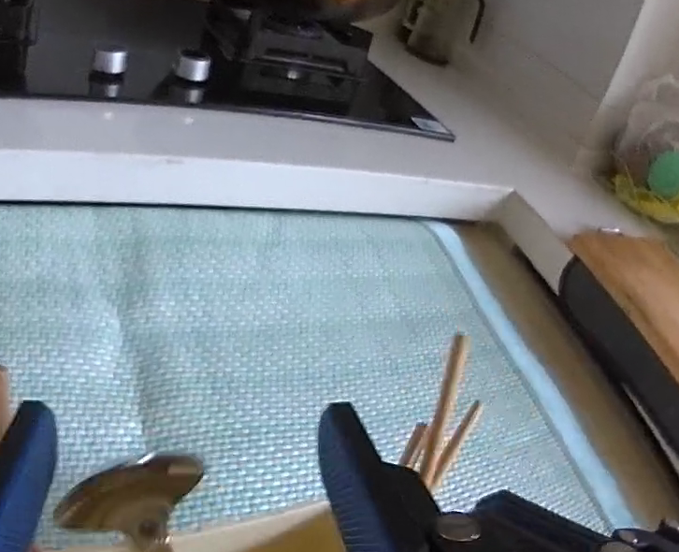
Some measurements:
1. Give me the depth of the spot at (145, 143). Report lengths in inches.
It's 18.0 inches away.
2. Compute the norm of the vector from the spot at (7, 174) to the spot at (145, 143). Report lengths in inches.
Somewhere around 4.7 inches.
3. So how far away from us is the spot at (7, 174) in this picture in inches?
That's 15.6 inches.
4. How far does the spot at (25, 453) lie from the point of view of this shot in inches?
Somewhere near 3.6 inches.
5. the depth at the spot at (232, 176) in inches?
It's about 19.4 inches away.
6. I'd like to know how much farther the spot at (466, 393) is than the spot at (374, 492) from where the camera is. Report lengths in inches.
Just about 14.4 inches.
